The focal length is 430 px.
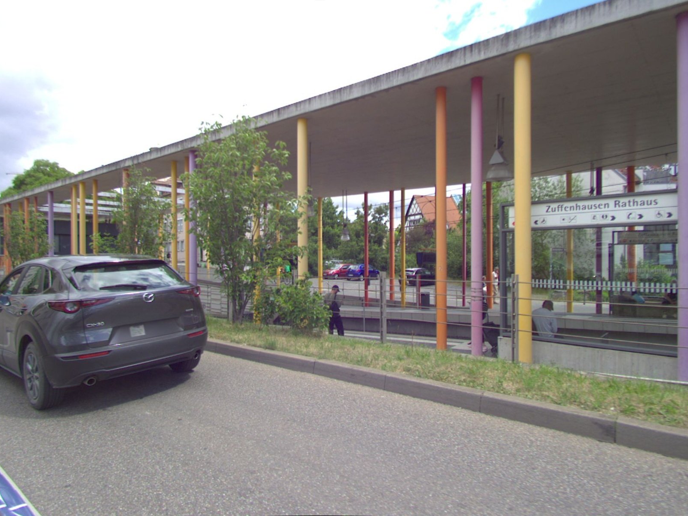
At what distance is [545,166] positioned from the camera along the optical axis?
18.1 m

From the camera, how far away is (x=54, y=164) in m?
72.4

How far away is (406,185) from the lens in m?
23.4

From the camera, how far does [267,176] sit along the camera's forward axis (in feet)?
27.0

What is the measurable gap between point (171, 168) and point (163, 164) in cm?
173

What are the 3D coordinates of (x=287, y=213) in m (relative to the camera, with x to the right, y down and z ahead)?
(-0.99, -0.75, 7.48)

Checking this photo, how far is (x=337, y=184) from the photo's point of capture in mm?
23534

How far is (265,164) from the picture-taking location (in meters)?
8.11

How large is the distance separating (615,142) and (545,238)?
17532 millimetres

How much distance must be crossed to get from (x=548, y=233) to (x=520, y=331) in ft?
83.1

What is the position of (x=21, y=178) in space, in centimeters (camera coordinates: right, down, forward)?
(-5553, -1329, 7099)

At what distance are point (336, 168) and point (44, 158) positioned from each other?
75500 mm

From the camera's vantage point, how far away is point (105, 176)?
858 inches

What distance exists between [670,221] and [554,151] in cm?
904

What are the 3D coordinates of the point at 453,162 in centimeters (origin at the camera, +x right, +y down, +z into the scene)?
(433, -368, 1722)

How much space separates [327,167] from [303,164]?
282 inches

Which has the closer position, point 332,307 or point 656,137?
point 332,307

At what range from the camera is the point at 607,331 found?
1626 cm

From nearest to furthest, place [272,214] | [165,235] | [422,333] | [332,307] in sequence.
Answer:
1. [332,307]
2. [272,214]
3. [165,235]
4. [422,333]

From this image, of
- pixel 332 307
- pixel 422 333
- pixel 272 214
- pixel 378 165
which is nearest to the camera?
pixel 332 307

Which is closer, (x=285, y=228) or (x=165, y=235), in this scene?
(x=285, y=228)

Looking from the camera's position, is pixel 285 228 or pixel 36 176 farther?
pixel 36 176

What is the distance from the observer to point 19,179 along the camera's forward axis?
7063 centimetres
